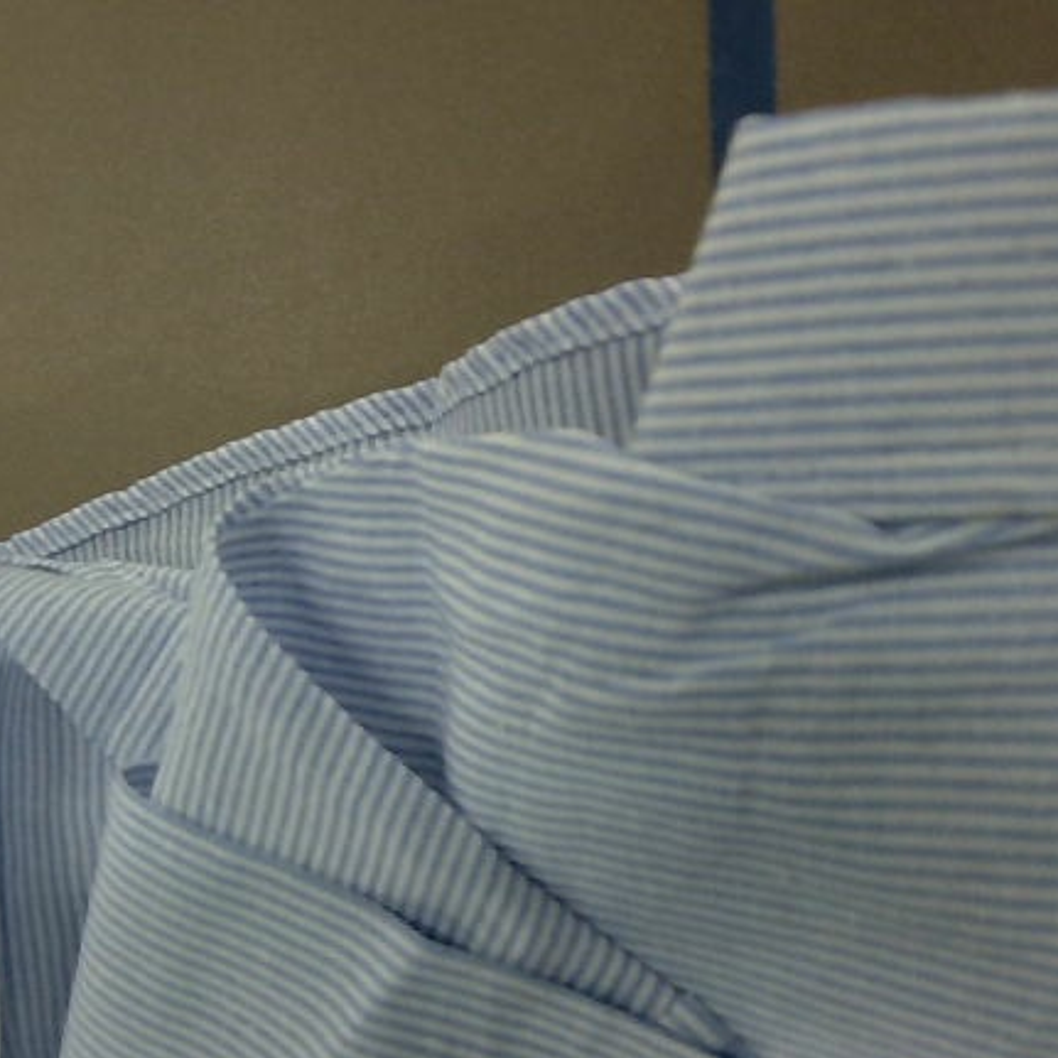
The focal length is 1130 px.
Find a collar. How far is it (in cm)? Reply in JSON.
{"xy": [907, 337], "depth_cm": 11.0}
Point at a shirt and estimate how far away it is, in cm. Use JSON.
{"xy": [595, 742], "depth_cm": 13.6}
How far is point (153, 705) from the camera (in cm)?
19.1
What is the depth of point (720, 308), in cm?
11.7
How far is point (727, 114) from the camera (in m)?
0.178
